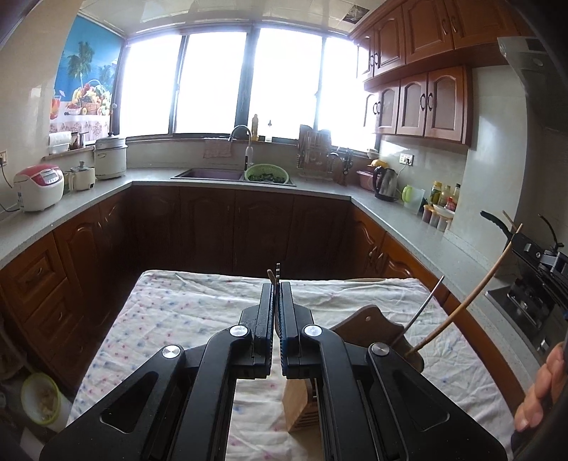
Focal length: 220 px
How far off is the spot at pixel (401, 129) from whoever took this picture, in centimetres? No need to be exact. 109 cm
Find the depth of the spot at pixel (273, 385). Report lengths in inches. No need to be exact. 11 in
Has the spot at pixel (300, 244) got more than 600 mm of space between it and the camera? yep
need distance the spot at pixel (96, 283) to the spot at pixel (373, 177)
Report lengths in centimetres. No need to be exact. 178 cm
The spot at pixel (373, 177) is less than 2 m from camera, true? yep
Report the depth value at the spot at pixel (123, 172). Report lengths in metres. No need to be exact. 1.26 m
